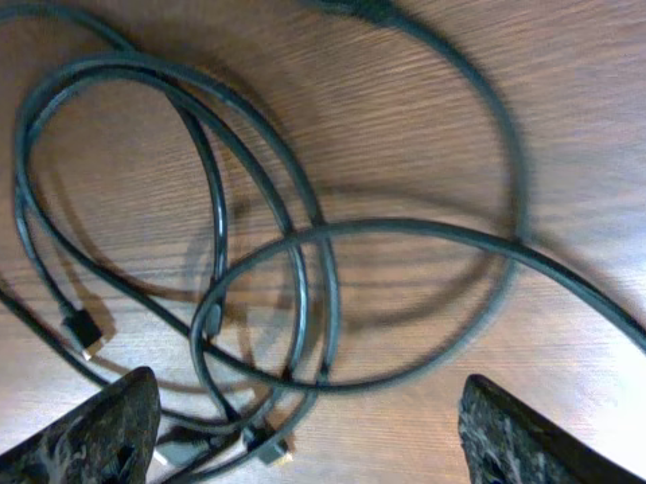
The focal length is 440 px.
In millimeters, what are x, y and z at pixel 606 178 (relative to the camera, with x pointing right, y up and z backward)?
(91, 21, -141)

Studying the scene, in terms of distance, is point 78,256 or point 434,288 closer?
point 434,288

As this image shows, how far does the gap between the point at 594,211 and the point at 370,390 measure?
118mm

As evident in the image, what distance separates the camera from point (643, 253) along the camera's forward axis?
146mm

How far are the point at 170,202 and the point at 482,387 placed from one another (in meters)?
0.162

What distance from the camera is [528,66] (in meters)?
0.137

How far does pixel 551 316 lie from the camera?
0.164 metres

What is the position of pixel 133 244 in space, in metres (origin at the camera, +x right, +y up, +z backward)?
(-0.096, -0.001, -0.220)

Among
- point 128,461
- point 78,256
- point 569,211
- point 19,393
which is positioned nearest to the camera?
point 128,461

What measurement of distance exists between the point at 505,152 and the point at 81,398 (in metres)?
0.299

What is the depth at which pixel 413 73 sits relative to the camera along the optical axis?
148 mm

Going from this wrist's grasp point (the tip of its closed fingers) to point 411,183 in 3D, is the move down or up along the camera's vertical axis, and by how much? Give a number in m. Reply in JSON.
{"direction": "up", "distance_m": 0.056}

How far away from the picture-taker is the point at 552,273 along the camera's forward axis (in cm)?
15.2

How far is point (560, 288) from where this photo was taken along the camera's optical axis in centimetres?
15.9

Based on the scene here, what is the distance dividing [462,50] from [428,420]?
156 millimetres

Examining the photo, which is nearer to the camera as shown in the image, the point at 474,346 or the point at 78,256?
the point at 474,346

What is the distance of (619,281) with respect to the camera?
152 mm

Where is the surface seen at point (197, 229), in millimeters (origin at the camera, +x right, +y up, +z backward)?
(-59, 6, -203)

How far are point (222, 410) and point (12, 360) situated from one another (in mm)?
177

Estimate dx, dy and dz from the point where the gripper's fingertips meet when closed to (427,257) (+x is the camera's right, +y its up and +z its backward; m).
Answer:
(0.043, 0.028, -0.077)

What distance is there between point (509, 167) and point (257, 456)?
200mm

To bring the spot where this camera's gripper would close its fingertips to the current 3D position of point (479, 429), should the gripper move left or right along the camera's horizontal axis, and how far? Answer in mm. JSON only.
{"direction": "right", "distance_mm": 33}

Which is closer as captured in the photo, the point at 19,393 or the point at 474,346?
the point at 474,346

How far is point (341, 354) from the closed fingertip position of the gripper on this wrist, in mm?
110

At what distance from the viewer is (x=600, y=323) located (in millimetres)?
159

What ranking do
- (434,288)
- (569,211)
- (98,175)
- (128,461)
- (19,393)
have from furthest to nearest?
(19,393) → (98,175) → (434,288) → (569,211) → (128,461)

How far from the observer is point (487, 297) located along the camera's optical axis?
0.169 m
